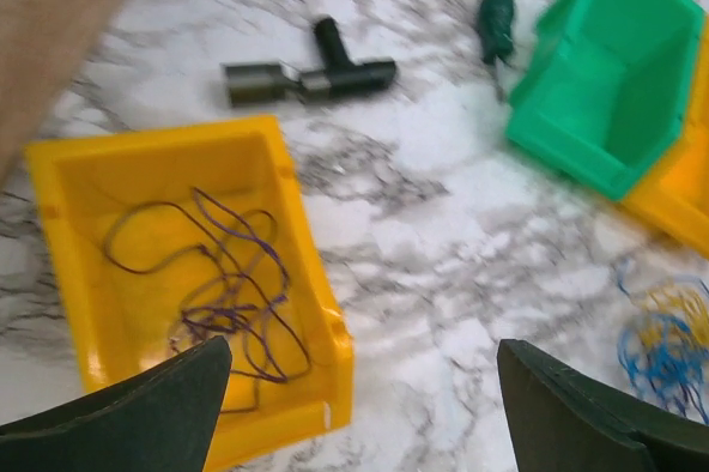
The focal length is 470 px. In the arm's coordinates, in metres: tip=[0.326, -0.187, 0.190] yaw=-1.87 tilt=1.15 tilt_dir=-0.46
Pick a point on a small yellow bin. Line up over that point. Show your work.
Small yellow bin: pixel (91, 180)
Where the gripper would land: (290, 382)
Error right in the image ≈ -0.115 m
Error up in the image ≈ 0.097 m
Image right, in the arm's axes = (cos(yaw), sin(yaw)) = (cos(-1.87), sin(-1.87)) = (-0.295, -0.956)
Image up, in the arm's axes = (-sin(yaw), cos(yaw)) = (0.956, -0.295)
Move = error right × image right + error up × image up = -0.115 × (-0.295, -0.956) + 0.097 × (0.956, -0.295) = (0.127, 0.081) m
New position = tip + move = (0.326, -0.187) + (0.127, 0.081) = (0.453, -0.106) m
Distance to move = √(0.127² + 0.081²) = 0.151 m
Lined up to begin with (within 0.02 m)? 0.151 ≥ 0.02, so no
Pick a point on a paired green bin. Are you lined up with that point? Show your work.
Paired green bin: pixel (600, 101)
Where the gripper would land: (290, 382)
Error right in the image ≈ 0.278 m
Error up in the image ≈ 0.268 m
Image right, in the arm's axes = (cos(yaw), sin(yaw)) = (cos(-1.87), sin(-1.87)) = (-0.295, -0.956)
Image up, in the arm's axes = (-sin(yaw), cos(yaw)) = (0.956, -0.295)
Move = error right × image right + error up × image up = 0.278 × (-0.295, -0.956) + 0.268 × (0.956, -0.295) = (0.174, -0.345) m
New position = tip + move = (0.326, -0.187) + (0.174, -0.345) = (0.500, -0.532) m
Distance to move = √(0.174² + (-0.345)²) = 0.386 m
Lined up (within 0.02 m)? 0.386 ≥ 0.02, so no
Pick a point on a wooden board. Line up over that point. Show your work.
Wooden board: pixel (46, 35)
Where the gripper would land: (290, 382)
Error right in the image ≈ -0.162 m
Error up in the image ≈ 0.206 m
Image right, in the arm's axes = (cos(yaw), sin(yaw)) = (cos(-1.87), sin(-1.87)) = (-0.295, -0.956)
Image up, in the arm's axes = (-sin(yaw), cos(yaw)) = (0.956, -0.295)
Move = error right × image right + error up × image up = -0.162 × (-0.295, -0.956) + 0.206 × (0.956, -0.295) = (0.245, 0.094) m
New position = tip + move = (0.326, -0.187) + (0.245, 0.094) = (0.571, -0.093) m
Distance to move = √(0.245² + 0.094²) = 0.262 m
Lined up to begin with (within 0.02 m)? 0.262 ≥ 0.02, so no
